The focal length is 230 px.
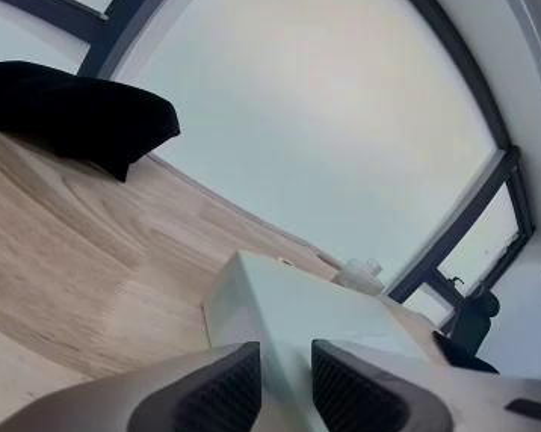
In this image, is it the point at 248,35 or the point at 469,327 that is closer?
the point at 248,35

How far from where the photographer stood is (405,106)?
2.556 ft

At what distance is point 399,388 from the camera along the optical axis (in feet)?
0.184

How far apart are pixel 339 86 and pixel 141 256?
0.824 meters

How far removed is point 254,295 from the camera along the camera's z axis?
14.1cm

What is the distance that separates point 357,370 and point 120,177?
285mm

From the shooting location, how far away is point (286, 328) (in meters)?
0.131

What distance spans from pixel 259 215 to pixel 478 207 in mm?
1116

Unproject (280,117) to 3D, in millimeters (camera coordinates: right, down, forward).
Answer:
(31, -341, 757)

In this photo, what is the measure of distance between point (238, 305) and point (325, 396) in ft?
0.255

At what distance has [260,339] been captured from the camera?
11.6 cm

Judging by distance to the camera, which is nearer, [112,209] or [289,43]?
[112,209]

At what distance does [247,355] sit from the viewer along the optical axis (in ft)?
0.310

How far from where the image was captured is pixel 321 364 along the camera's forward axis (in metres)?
0.093

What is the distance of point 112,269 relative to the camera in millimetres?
142

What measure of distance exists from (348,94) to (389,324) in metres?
0.796

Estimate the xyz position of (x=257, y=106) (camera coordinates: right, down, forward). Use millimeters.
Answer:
(-45, -369, 736)

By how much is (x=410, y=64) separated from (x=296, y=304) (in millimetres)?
1015

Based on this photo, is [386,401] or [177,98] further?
[177,98]

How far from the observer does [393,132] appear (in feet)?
2.675

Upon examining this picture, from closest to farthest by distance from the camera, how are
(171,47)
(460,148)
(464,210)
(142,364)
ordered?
1. (142,364)
2. (171,47)
3. (460,148)
4. (464,210)

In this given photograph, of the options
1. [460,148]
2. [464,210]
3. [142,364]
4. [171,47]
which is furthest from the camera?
[464,210]

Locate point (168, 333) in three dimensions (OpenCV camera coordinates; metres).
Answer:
(-0.067, 0.075, 0.131)
